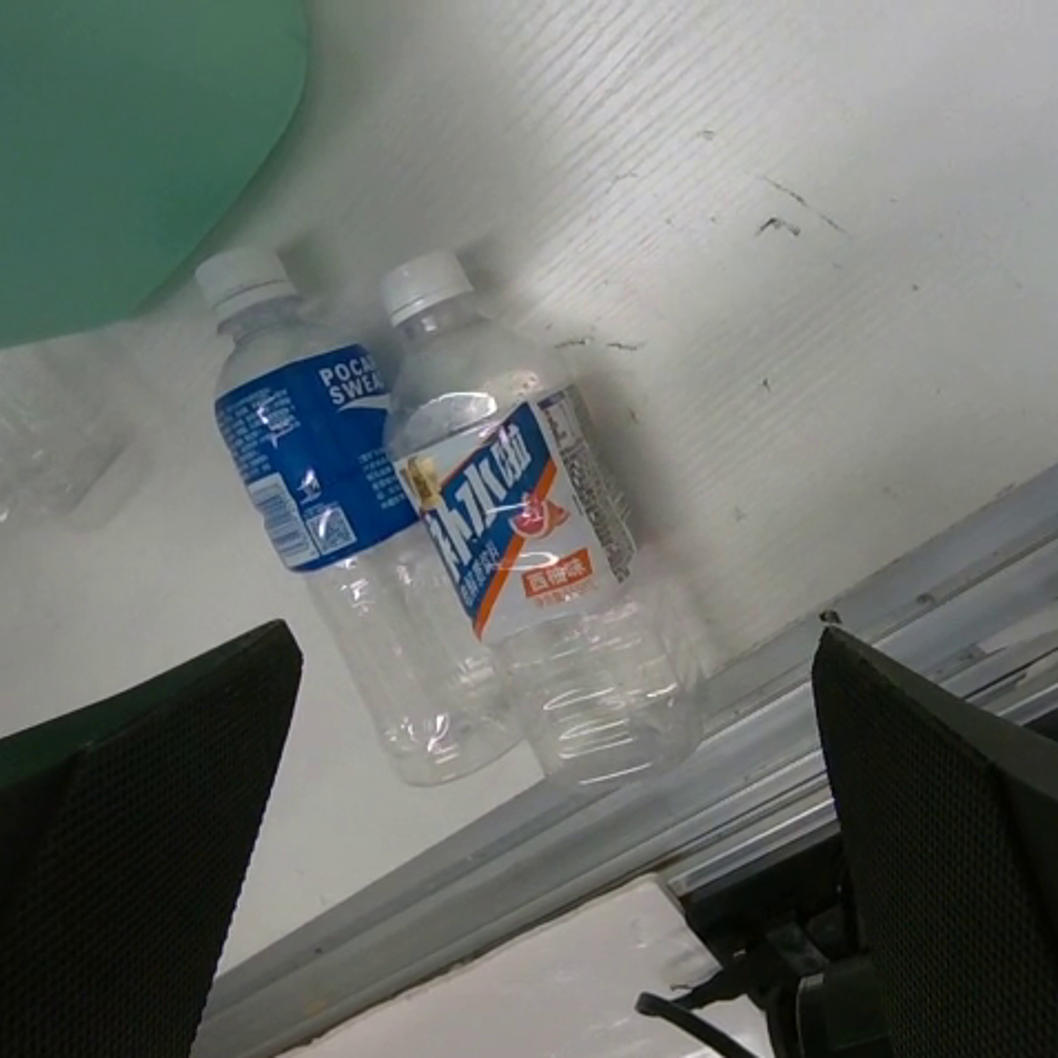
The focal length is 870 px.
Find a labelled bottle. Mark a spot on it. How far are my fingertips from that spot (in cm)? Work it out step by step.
Where the fingertips would meet: pixel (551, 642), depth ≈ 14.9 cm
Labelled bottle: pixel (300, 404), depth ≈ 29.8 cm
Forward = object depth - fingertip depth = 29.8 - 14.9 = 14.9 cm
Right of the fingertips ≈ -9.3 cm
Down from the fingertips ≈ -6.5 cm
Straight-line distance = √(forward² + right² + down²) = √(14.9² + (-9.3)² + (-6.5)²) = 18.7 cm
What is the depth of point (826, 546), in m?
0.334
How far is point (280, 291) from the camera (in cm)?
31.2
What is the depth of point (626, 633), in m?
0.306
